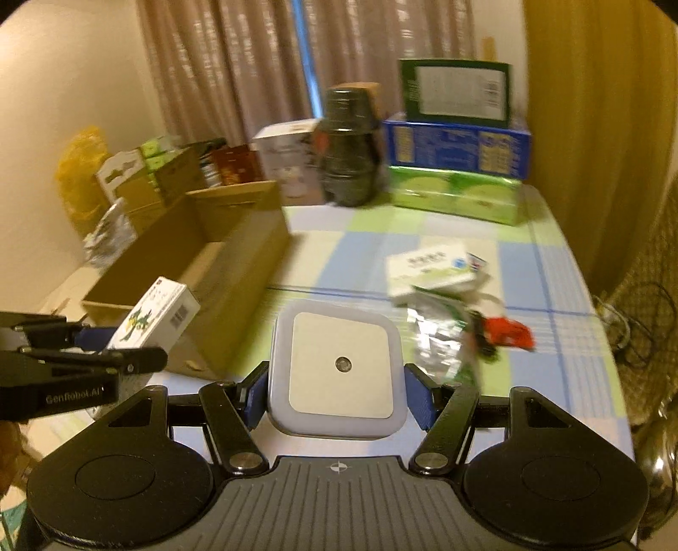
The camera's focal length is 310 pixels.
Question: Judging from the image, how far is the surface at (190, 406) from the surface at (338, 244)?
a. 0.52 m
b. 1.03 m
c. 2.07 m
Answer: a

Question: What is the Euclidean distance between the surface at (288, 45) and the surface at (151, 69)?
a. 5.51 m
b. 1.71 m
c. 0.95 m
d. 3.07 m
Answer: c

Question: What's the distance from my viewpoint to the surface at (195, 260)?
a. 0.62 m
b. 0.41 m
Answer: a

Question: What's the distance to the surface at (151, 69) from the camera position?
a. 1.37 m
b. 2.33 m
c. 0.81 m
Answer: a

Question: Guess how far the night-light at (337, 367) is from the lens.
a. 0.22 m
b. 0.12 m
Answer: b

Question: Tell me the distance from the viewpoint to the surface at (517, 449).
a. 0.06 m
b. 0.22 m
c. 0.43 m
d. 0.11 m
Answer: a

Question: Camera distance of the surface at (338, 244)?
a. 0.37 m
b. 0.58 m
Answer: b

